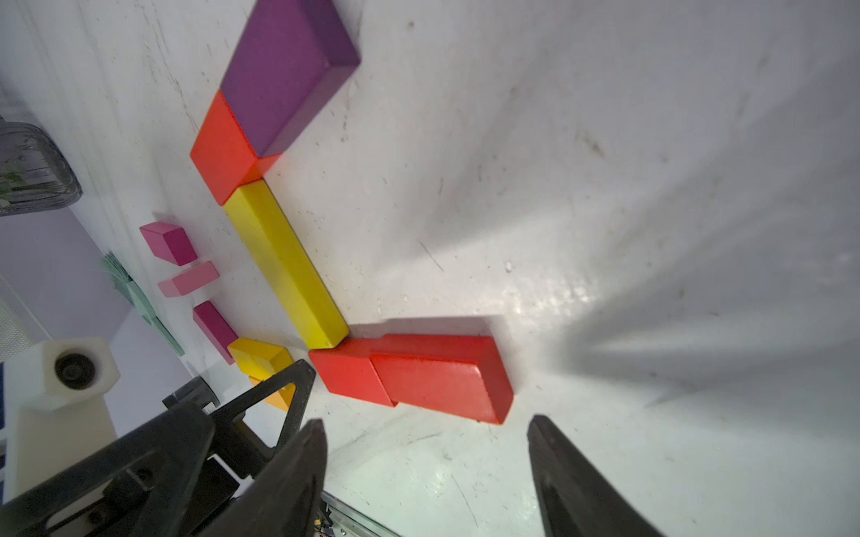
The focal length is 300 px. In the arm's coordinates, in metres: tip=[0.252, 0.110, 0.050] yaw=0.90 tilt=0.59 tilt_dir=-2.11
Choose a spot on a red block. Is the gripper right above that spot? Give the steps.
Red block: pixel (443, 373)
Spot straight below the gripper: (463, 378)
Error right in the image ≈ -0.008 m
Error up in the image ≈ -0.004 m
Image right, in the arm's axes = (cos(yaw), sin(yaw)) = (cos(0.90), sin(0.90)) = (0.622, 0.783)
Image up, in the arm's axes = (-sin(yaw), cos(yaw)) = (-0.783, 0.622)
Move = error right × image right + error up × image up = -0.008 × (0.622, 0.783) + (-0.004) × (-0.783, 0.622) = (-0.002, -0.009) m
Goal = tip + move = (0.252, 0.110) + (-0.002, -0.009) = (0.250, 0.101) m
Length of the move = √((-0.002)² + (-0.009)²) = 0.009 m
Lined up (within 0.02 m)? 0.009 < 0.02, so yes
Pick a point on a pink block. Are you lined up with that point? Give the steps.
Pink block: pixel (165, 237)
Spot straight below the gripper: (463, 378)
Error right in the image ≈ -0.271 m
Error up in the image ≈ -0.019 m (measured parallel to the ground, though from here the point appears above the landing spot)
Image right, in the arm's axes = (cos(yaw), sin(yaw)) = (cos(0.90), sin(0.90)) = (0.622, 0.783)
Image up, in the arm's axes = (-sin(yaw), cos(yaw)) = (-0.783, 0.622)
Move = error right × image right + error up × image up = -0.271 × (0.622, 0.783) + (-0.019) × (-0.783, 0.622) = (-0.154, -0.224) m
Goal = tip + move = (0.252, 0.110) + (-0.154, -0.224) = (0.098, -0.114) m
Length of the move = √((-0.154)² + (-0.224)²) = 0.272 m
Lined up (within 0.02 m)? 0.272 ≥ 0.02, so no
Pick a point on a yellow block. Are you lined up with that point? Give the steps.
Yellow block: pixel (261, 224)
Spot straight below the gripper: (463, 378)
Error right in the image ≈ -0.114 m
Error up in the image ≈ 0.029 m
Image right, in the arm's axes = (cos(yaw), sin(yaw)) = (cos(0.90), sin(0.90)) = (0.622, 0.783)
Image up, in the arm's axes = (-sin(yaw), cos(yaw)) = (-0.783, 0.622)
Move = error right × image right + error up × image up = -0.114 × (0.622, 0.783) + 0.029 × (-0.783, 0.622) = (-0.094, -0.071) m
Goal = tip + move = (0.252, 0.110) + (-0.094, -0.071) = (0.158, 0.039) m
Length of the move = √((-0.094)² + (-0.071)²) = 0.118 m
Lined up (within 0.02 m)? 0.118 ≥ 0.02, so no
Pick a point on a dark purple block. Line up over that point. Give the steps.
Dark purple block: pixel (294, 60)
Spot straight below the gripper: (463, 378)
Error right in the image ≈ -0.063 m
Error up in the image ≈ 0.094 m
Image right, in the arm's axes = (cos(yaw), sin(yaw)) = (cos(0.90), sin(0.90)) = (0.622, 0.783)
Image up, in the arm's axes = (-sin(yaw), cos(yaw)) = (-0.783, 0.622)
Move = error right × image right + error up × image up = -0.063 × (0.622, 0.783) + 0.094 × (-0.783, 0.622) = (-0.113, 0.009) m
Goal = tip + move = (0.252, 0.110) + (-0.113, 0.009) = (0.139, 0.119) m
Length of the move = √((-0.113)² + 0.009²) = 0.113 m
Lined up before the move (within 0.02 m)? 0.113 ≥ 0.02, so no
